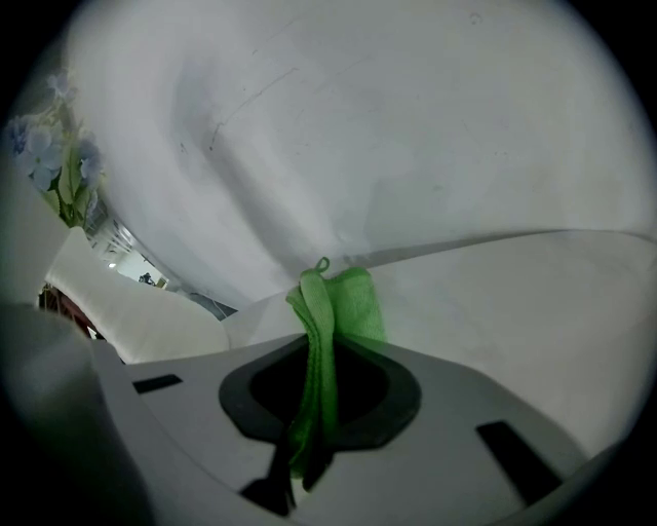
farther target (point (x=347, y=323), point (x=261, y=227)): point (x=261, y=227)
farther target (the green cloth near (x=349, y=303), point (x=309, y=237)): point (x=309, y=237)
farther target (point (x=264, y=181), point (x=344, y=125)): point (x=264, y=181)
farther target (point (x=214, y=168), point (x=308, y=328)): point (x=214, y=168)
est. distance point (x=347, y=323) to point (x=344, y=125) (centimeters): 15
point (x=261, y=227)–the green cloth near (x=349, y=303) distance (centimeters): 18
